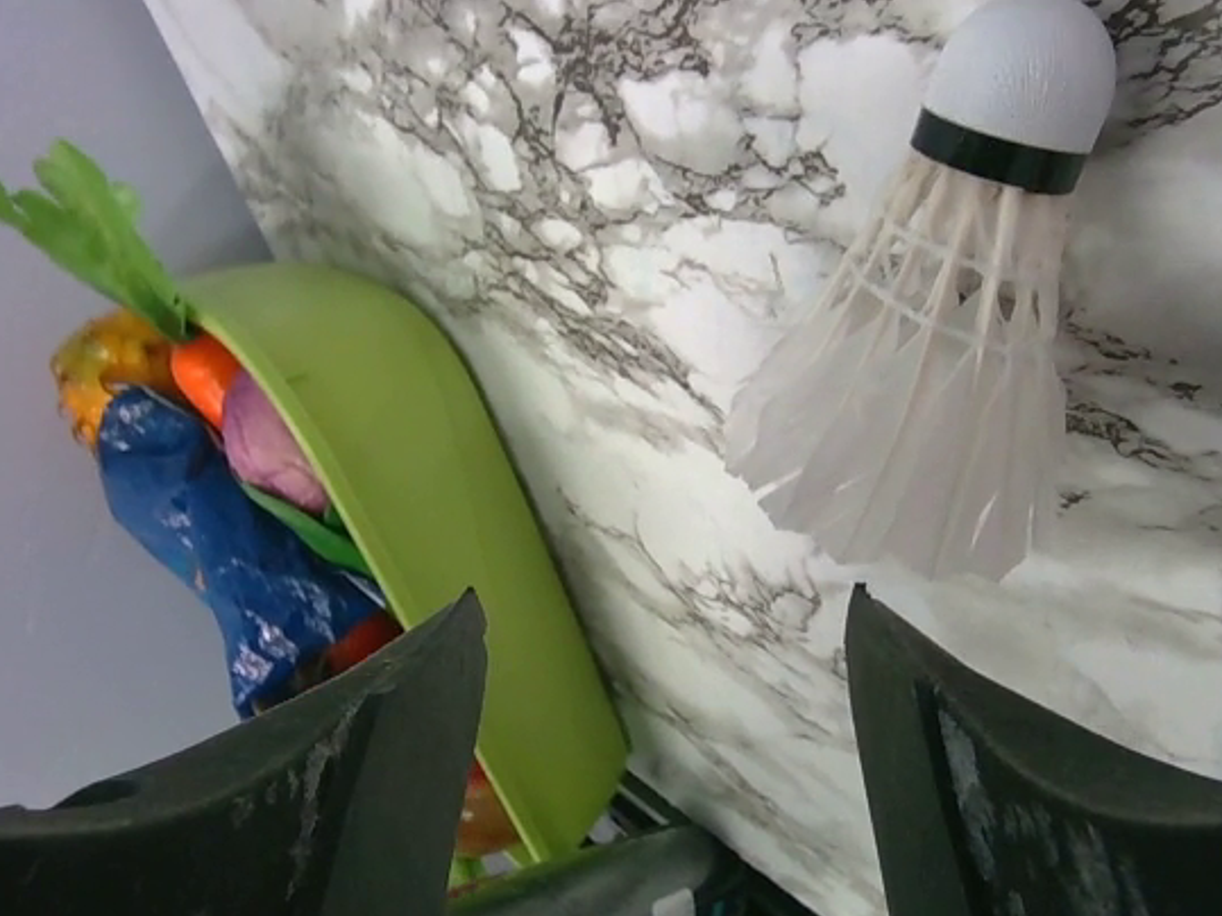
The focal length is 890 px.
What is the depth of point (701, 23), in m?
0.19
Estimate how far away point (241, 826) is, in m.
0.07
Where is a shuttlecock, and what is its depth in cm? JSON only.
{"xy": [898, 429], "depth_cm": 14.1}
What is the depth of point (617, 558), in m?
0.37
